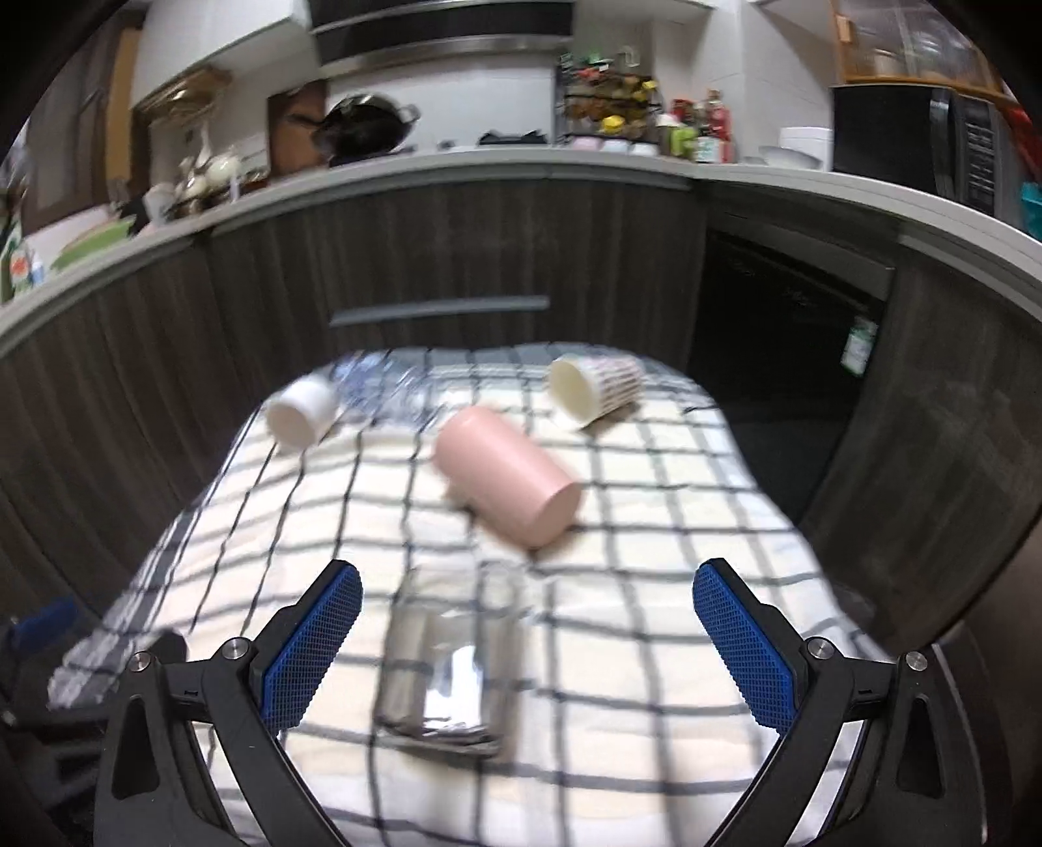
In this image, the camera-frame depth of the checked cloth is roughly 21.8 cm.
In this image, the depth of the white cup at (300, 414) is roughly 35.3 cm.
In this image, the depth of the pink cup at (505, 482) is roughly 27.7 cm.
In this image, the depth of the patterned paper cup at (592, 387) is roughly 37.4 cm.
